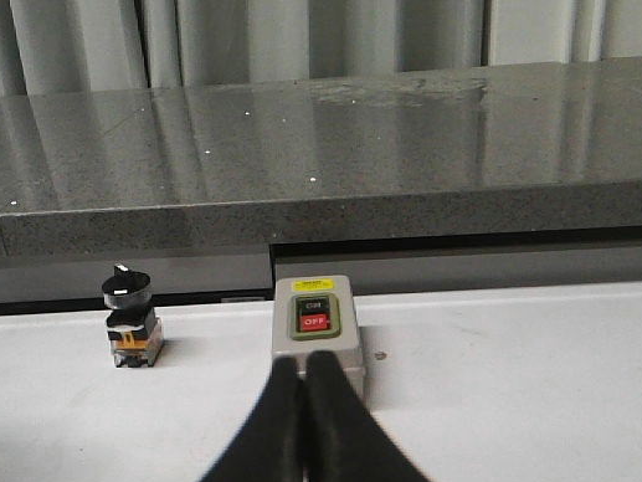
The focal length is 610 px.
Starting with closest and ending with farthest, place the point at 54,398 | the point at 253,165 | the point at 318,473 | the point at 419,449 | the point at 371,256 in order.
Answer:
the point at 318,473
the point at 419,449
the point at 54,398
the point at 371,256
the point at 253,165

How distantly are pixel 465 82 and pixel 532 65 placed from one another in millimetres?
181

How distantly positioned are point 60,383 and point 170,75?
750 mm

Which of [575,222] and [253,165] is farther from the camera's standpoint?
[253,165]

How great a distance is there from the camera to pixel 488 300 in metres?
0.528

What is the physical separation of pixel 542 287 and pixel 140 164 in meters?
0.406

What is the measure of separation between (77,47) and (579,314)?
0.960 meters

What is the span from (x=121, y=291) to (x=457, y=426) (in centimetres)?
24.6

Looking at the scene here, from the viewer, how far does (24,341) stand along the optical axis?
1.644 feet

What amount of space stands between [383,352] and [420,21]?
792 mm

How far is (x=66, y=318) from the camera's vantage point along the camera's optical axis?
0.530m

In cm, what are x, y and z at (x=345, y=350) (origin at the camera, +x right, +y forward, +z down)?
(1.5, 38.4, 6.9)

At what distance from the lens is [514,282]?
0.547m

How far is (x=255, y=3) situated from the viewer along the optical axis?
3.572 feet

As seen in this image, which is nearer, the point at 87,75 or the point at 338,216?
the point at 338,216

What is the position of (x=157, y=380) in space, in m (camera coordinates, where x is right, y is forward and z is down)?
(-0.119, 0.443, 0.101)

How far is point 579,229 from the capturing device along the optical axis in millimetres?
534

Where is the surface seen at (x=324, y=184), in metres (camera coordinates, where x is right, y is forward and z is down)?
(0.003, 0.537, -0.050)

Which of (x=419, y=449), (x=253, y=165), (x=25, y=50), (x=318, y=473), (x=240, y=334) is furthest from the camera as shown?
(x=25, y=50)

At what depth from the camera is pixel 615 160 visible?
0.551m

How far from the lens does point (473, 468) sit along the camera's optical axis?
356mm

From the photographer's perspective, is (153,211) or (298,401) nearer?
(298,401)

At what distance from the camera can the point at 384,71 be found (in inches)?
43.90
